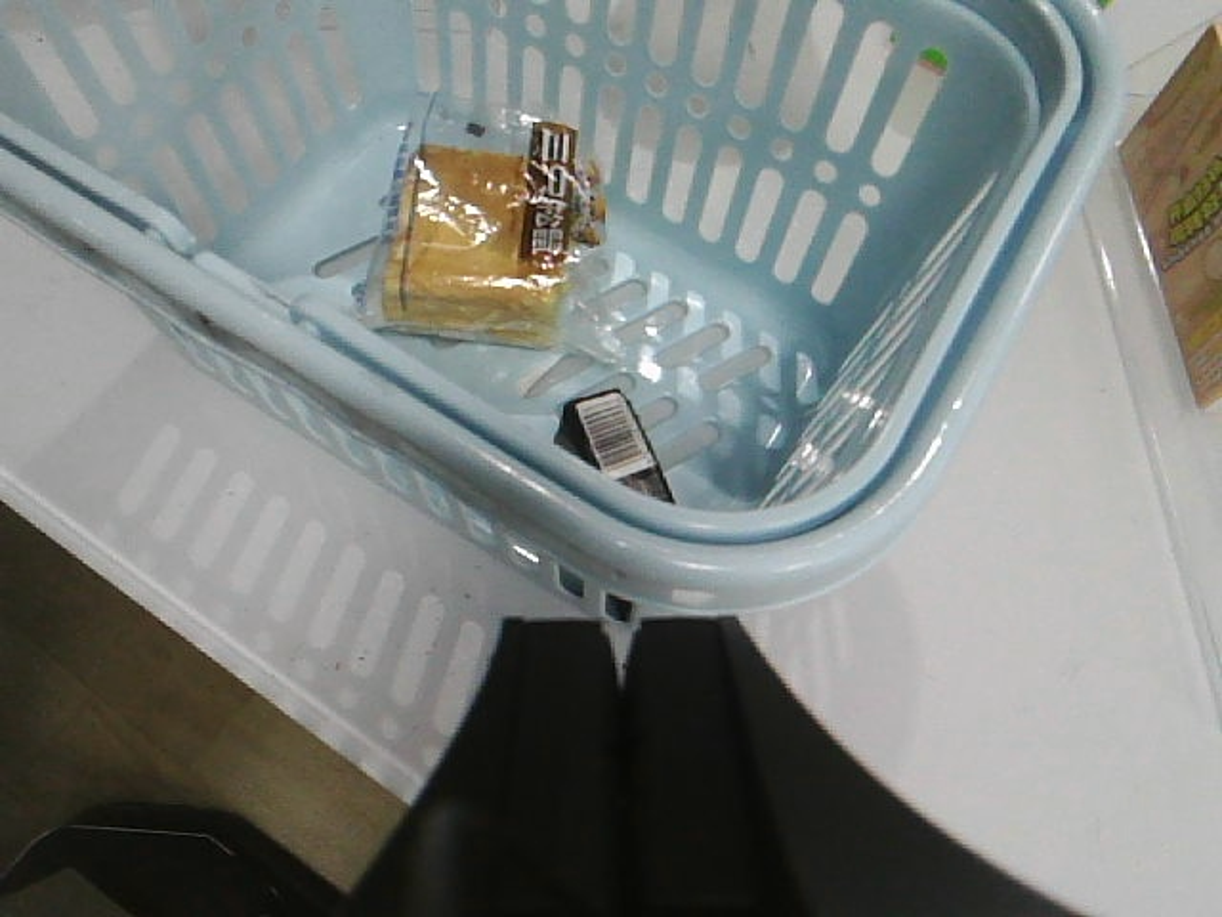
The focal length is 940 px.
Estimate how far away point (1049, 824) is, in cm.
35.3
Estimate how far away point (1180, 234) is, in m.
0.445
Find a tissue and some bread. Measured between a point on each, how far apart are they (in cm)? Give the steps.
Tissue: pixel (615, 440), depth ~ 34.1 cm
Bread: pixel (489, 220), depth ~ 39.3 cm
Offset in the image plane ~ 10.5 cm
Depth offset = 39.3 - 34.1 = 5.2 cm
Total distance = sqrt(offset in the image plane**2 + depth offset**2) = sqrt(10.5**2 + 5.2**2) = 11.7 cm
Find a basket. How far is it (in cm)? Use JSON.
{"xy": [869, 532], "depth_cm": 19.6}
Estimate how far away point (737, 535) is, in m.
0.193
